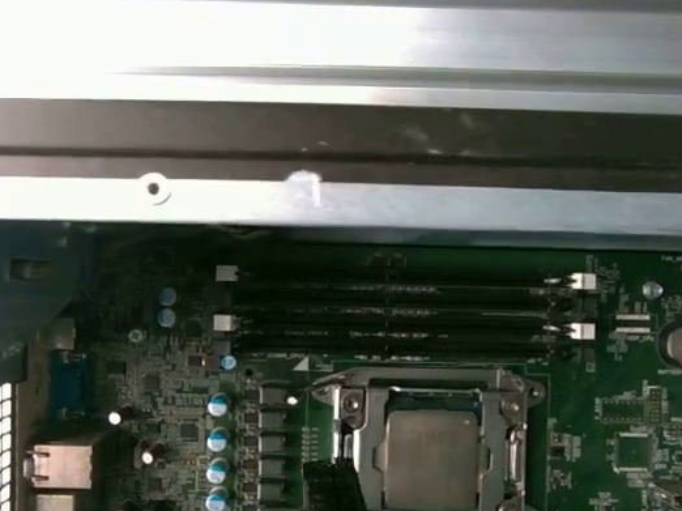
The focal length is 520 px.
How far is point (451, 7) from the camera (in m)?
0.253
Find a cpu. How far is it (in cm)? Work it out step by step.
Position in the image: (434, 459)
Edge pixels: (428, 409), (428, 510)
Size in pixels = 510 − 409 = 101 px
Physical size ≈ 4.3 cm
Depth = focal length × physical size ÷ size in pixels = 520 × 4.3 ÷ 101 = 22.1 cm
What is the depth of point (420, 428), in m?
0.220
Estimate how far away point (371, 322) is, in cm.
22.7
